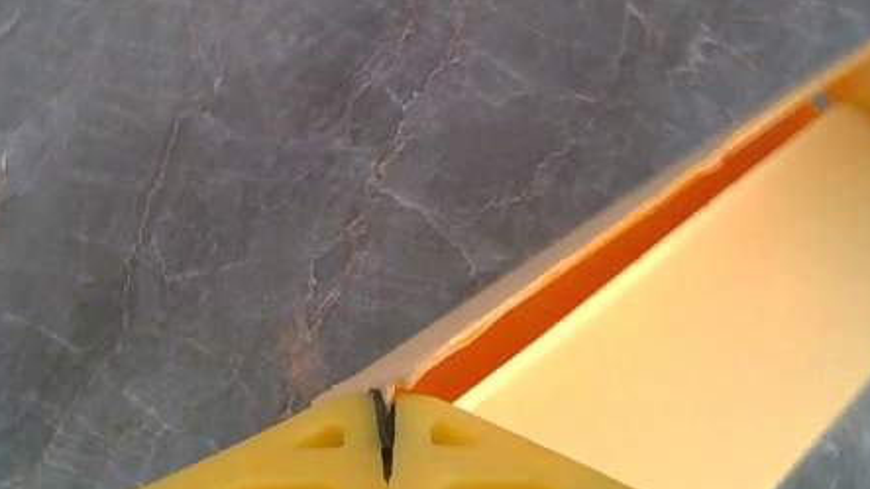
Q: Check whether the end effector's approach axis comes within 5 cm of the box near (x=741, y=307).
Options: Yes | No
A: No
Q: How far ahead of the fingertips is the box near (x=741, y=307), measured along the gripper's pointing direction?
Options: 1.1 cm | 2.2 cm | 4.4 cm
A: 4.4 cm
